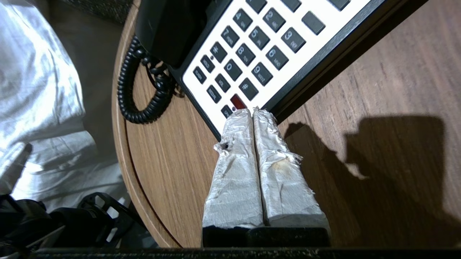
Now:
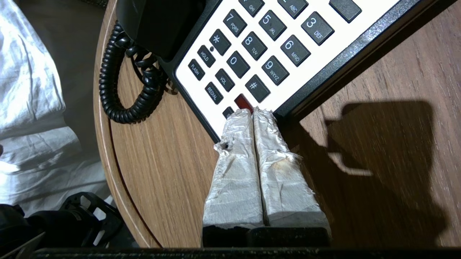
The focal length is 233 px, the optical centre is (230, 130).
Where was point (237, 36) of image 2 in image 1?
[231, 47]
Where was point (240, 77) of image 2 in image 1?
[234, 80]
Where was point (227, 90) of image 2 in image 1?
[224, 91]
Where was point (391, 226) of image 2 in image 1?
[365, 206]
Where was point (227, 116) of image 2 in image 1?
[226, 115]
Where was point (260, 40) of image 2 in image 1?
[250, 50]
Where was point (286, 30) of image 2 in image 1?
[270, 42]
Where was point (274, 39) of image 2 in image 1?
[261, 49]
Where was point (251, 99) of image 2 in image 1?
[243, 97]
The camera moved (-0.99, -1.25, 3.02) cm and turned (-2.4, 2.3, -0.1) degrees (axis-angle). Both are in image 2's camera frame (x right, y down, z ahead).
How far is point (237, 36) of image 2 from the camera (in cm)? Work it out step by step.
Match in image 1: (231, 47)
Lens distortion: small
With the camera's turn undone = (231, 47) rotated by (2.4, -2.3, 0.1) degrees = (222, 36)
Parallax in x = 222 - 237 = -15 px
Pixels from centre = 222 - 230 = -8 px
Depth = (focal length · move right - pixels from centre · move ahead) / parallax = (233 · (-0.99) - (-8) · 3.02) / (-15) = (-230.67 - (-24.16)) / (-15) = -206.51 / (-15) = 13.8 cm
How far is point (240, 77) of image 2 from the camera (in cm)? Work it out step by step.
Match in image 1: (234, 80)
Lens distortion: small
With the camera's turn undone = (234, 80) rotated by (2.4, -2.3, 0.1) degrees = (225, 70)
Parallax in x = 225 - 240 = -15 px
Pixels from centre = 225 - 230 = -5 px
Depth = (focal length · move right - pixels from centre · move ahead) / parallax = (233 · (-0.99) - (-5) · 3.02) / (-15) = (-230.67 - (-15.1)) / (-15) = -215.57 / (-15) = 14.4 cm
